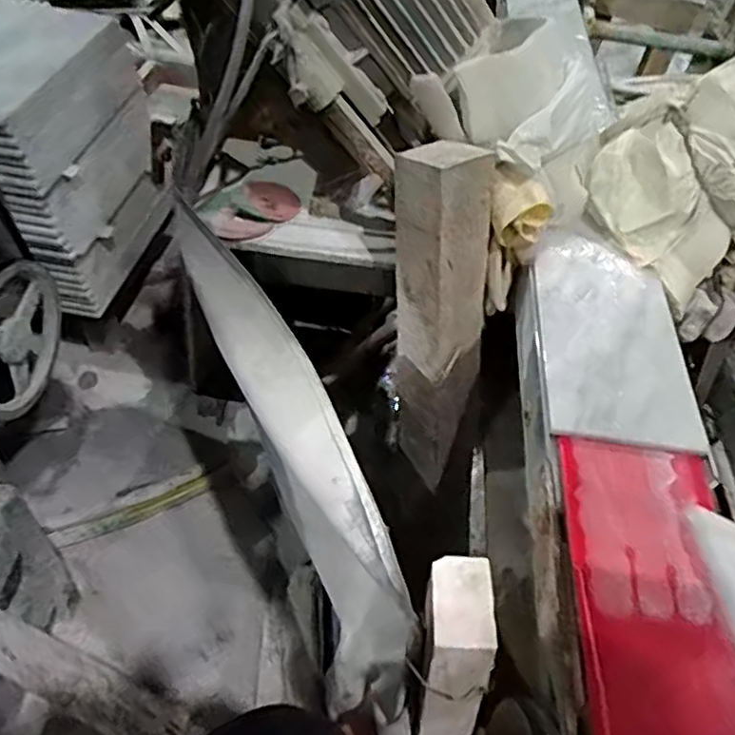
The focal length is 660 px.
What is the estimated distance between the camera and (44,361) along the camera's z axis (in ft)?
2.947

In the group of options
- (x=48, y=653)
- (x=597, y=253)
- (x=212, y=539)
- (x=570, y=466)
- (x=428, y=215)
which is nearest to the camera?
(x=570, y=466)

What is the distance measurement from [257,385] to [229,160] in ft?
1.152

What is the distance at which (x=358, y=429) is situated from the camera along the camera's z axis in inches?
56.56

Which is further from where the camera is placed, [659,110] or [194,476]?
[194,476]

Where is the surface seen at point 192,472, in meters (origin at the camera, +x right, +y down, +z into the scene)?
(-0.335, 0.200, 1.285)

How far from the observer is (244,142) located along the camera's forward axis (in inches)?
36.83

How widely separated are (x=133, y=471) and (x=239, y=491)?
0.695 feet

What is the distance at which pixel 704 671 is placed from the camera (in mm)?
484

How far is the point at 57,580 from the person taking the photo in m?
1.071

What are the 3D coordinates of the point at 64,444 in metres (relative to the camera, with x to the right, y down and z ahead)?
(-0.580, 0.146, 1.287)

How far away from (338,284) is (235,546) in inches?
22.34

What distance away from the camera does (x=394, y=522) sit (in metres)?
1.032

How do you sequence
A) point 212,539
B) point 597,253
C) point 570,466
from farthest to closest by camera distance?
point 212,539
point 597,253
point 570,466

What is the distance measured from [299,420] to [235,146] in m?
0.449

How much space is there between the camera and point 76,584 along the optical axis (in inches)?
45.17

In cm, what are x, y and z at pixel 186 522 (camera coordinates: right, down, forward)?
(-33.8, 28.9, 125.8)

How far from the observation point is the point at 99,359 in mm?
1407

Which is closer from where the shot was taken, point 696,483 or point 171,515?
point 696,483

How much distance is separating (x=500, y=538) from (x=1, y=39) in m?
1.085

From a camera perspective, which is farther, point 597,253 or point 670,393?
point 597,253

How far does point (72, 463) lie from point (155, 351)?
349mm

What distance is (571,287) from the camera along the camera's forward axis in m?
0.730
